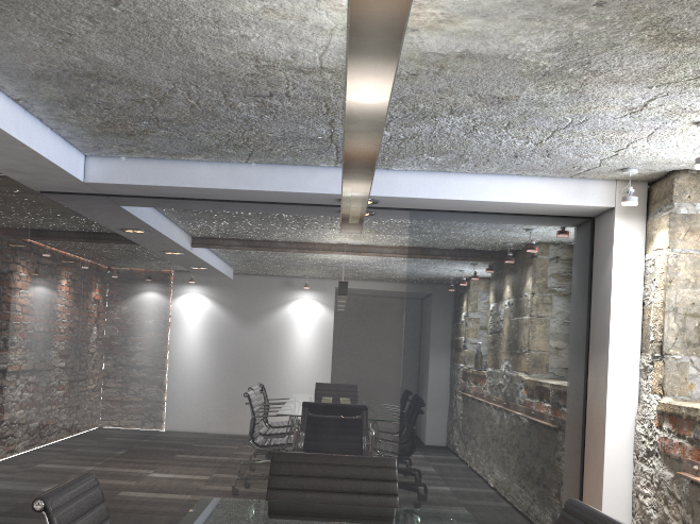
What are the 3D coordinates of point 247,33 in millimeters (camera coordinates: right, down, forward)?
(-304, -672, 2815)

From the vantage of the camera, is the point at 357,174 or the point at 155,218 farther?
the point at 155,218

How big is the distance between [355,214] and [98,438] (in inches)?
115

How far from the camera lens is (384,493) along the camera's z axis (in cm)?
344

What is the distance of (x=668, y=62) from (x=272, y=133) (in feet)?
5.77

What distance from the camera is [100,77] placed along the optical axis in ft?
11.0

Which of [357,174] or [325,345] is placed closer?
[357,174]

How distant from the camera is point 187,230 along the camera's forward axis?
204 inches

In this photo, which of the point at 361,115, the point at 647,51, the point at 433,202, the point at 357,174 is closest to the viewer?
the point at 361,115

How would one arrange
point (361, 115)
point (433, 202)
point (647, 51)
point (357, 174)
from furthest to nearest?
point (433, 202), point (647, 51), point (357, 174), point (361, 115)

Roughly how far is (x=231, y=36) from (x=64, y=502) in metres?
1.43

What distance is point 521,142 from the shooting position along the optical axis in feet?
13.5

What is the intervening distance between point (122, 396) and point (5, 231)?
1.13 meters

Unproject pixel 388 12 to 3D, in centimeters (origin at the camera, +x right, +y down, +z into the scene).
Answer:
(4, -29, 111)

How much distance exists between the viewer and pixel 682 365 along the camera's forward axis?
4434 millimetres

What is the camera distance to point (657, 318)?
4522 millimetres

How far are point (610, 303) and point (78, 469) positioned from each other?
9.70 ft

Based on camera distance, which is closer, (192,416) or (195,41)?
(195,41)

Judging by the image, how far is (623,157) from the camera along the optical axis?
4.31 m

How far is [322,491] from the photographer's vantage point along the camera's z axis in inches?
135

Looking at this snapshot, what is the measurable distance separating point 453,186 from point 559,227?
2.44ft

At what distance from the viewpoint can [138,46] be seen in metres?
2.98

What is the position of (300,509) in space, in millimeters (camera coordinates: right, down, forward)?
(-159, 799, 2996)
